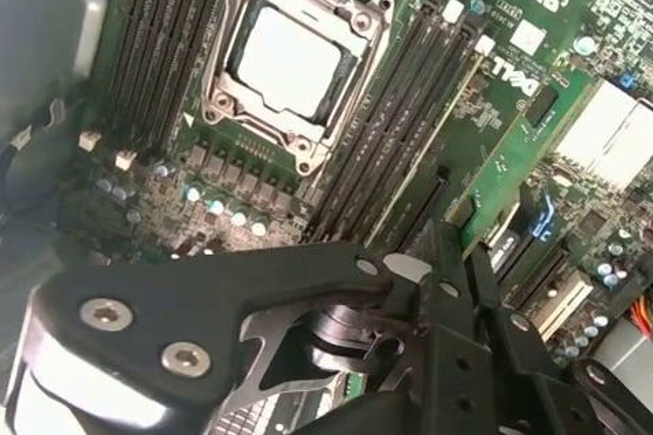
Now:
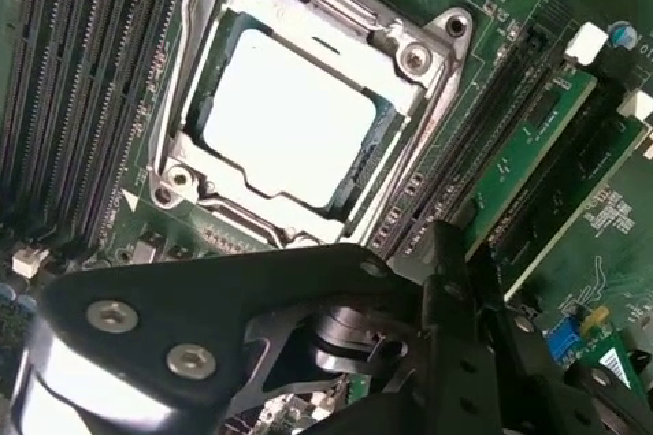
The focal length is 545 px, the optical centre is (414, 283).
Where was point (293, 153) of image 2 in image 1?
[292, 83]
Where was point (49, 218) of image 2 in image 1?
[136, 133]
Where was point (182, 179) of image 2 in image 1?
[224, 102]
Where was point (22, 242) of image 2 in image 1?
[121, 147]
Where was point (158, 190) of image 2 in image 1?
[206, 112]
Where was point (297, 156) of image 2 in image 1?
[295, 84]
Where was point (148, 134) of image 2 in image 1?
[202, 75]
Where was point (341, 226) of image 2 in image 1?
[322, 130]
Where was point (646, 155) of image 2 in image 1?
[503, 78]
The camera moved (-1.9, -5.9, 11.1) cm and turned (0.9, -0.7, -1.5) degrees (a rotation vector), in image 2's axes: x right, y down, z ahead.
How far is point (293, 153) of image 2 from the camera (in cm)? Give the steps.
Same point in image 1: (292, 83)
Lens distortion: small
Without the rotation = (292, 83) rotated by (-0.9, 0.7, 1.5) degrees = (305, 90)
Shift in y = 90 − 153 = -63 px
Pixels from centre = 90 − 283 = -193 px
Depth = (focal length × move down − pixels from centre × move ahead) / shift = (545 × (-5.9) − (-193) × 11.1) / (-63) = (-3215.5 − (-2142.3)) / (-63) = -1073.2 / (-63) = 17.0 cm
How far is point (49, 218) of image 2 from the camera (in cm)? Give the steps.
Same point in image 1: (136, 133)
Lens distortion: small
Without the rotation = (136, 133) rotated by (-0.9, 0.7, 1.5) degrees = (149, 136)
Shift in x = 149 − 49 = 100 px
Pixels from centre = 149 − 414 = -265 px
Depth = (focal length × move right − pixels from centre × move ahead) / shift = (545 × (-1.9) − (-265) × 11.1) / 100 = (-1035.5 − (-2941.5)) / 100 = 1906 / 100 = 19.1 cm
